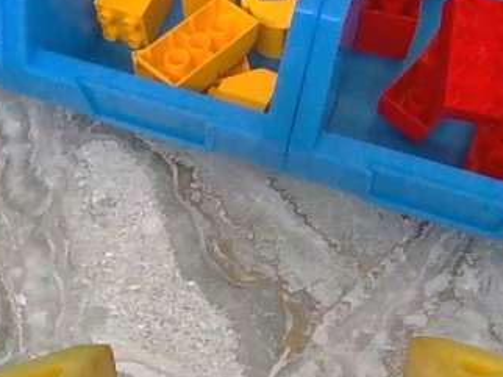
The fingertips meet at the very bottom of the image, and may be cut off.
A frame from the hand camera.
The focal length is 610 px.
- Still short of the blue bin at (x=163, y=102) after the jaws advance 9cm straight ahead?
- Yes.
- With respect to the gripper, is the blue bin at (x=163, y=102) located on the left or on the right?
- Left.
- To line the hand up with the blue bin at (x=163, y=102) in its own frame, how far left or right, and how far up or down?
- 4.6cm to the left, 4.0cm down.
